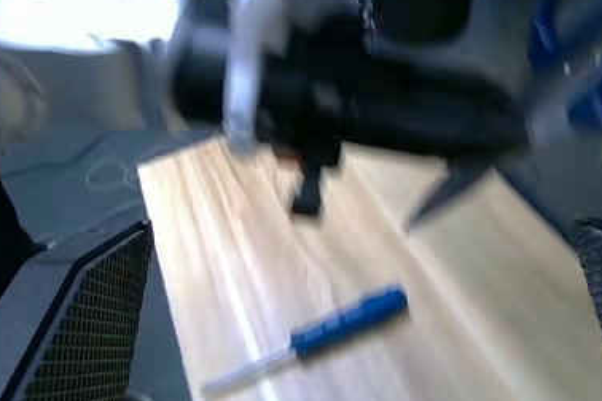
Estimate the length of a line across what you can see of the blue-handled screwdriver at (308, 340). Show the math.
True size ≈ 15.0 cm
Opposite edges: (203, 390), (405, 296)
Apparent size = √((405 − 203)² + (390 − 296)²) = 223 px
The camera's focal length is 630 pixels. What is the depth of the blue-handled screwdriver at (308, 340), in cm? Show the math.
Distance = focal length × true size ÷ apparent size = 630 × 15.0 ÷ 223 = 42.4 cm
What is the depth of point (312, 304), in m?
0.455
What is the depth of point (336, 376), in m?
0.407
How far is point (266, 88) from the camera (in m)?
0.240
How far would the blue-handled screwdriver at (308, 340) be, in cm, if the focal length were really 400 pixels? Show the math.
Distance = focal length × true size ÷ apparent size = 400 × 15.0 ÷ 223 = 26.9 cm
